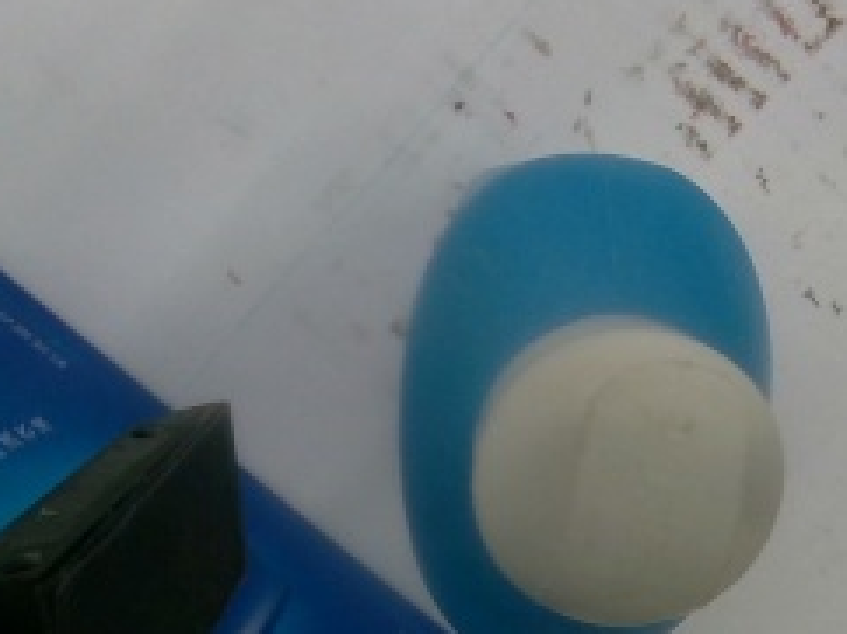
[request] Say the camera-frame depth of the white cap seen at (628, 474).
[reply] Around 7.1 cm.
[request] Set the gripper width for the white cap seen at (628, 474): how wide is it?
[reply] I'd put it at 3.1 cm.
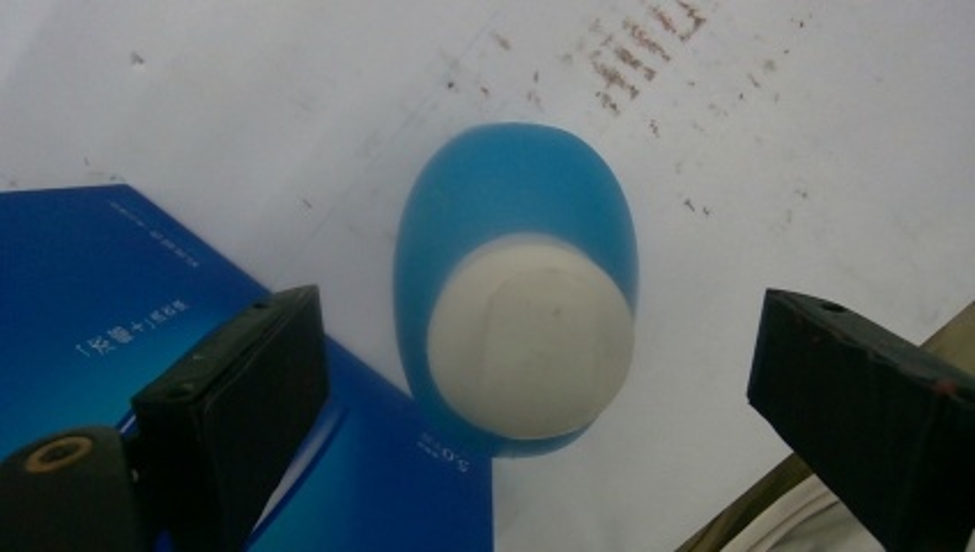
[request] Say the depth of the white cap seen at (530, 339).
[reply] Around 7.0 cm.
